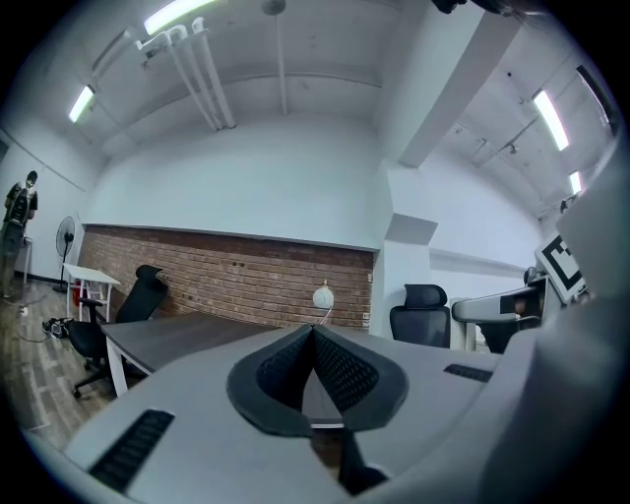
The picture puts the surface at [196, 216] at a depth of 108 centimeters.
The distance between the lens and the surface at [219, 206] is 111 centimeters.
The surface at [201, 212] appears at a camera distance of 109 centimeters.
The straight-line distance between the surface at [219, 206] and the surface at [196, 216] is 23 centimeters.
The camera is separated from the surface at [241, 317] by 105 centimeters.
